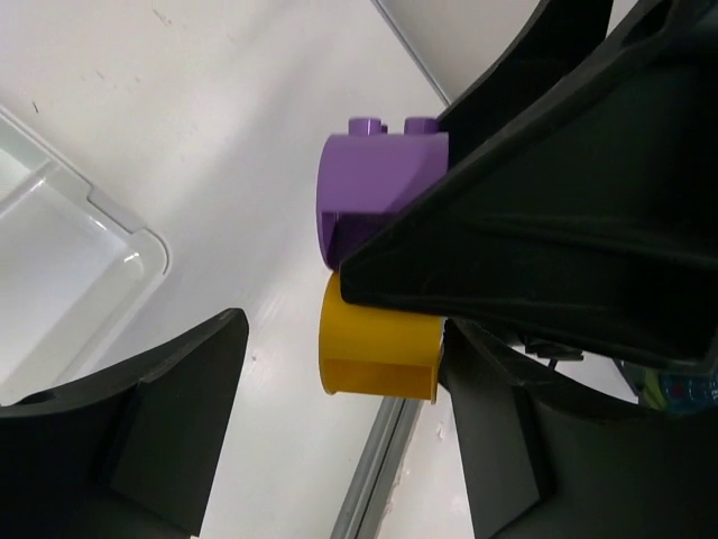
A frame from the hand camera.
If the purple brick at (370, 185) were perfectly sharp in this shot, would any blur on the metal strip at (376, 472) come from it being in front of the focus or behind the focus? Behind the focus.
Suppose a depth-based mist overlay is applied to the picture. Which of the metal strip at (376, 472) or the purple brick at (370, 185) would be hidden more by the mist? The metal strip.
